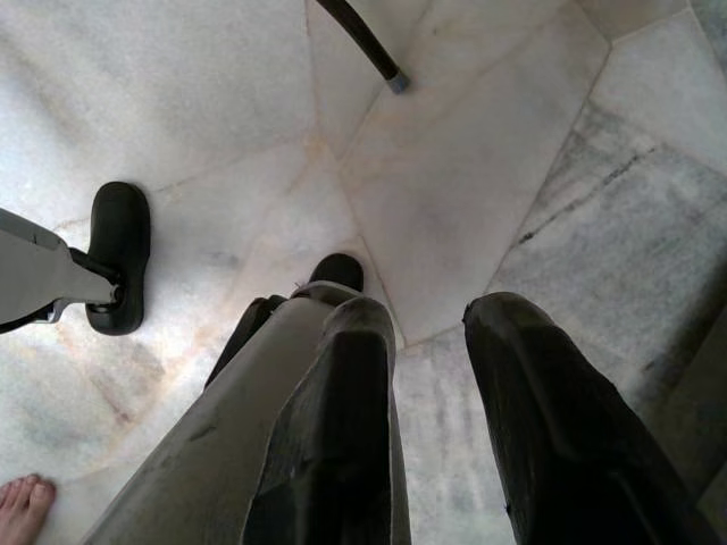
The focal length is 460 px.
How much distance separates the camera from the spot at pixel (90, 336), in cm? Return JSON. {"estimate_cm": 62.1}
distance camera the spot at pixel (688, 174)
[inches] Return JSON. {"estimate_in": 24.5}
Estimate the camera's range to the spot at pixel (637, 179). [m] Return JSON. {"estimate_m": 0.617}
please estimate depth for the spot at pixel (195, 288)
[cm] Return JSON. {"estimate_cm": 61.6}
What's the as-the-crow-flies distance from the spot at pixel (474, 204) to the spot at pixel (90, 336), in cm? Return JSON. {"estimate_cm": 55.0}
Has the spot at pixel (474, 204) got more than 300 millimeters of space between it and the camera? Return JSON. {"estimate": true}
